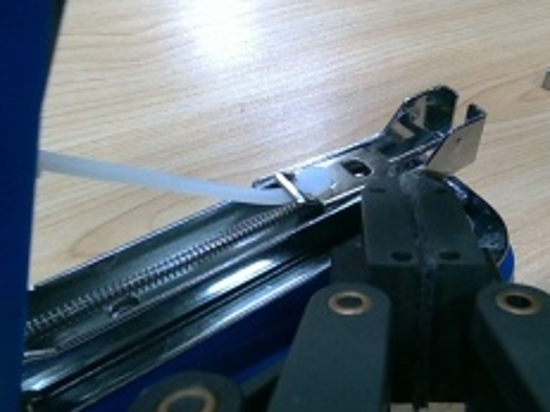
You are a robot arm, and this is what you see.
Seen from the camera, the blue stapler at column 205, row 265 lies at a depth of 87 mm.
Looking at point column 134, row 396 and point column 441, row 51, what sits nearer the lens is point column 134, row 396.
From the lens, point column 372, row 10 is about 253 mm away.
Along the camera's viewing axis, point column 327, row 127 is 178 mm out.
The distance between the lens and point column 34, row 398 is 85 mm.
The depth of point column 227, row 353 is 84 mm.
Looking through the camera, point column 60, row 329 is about 90 mm away.
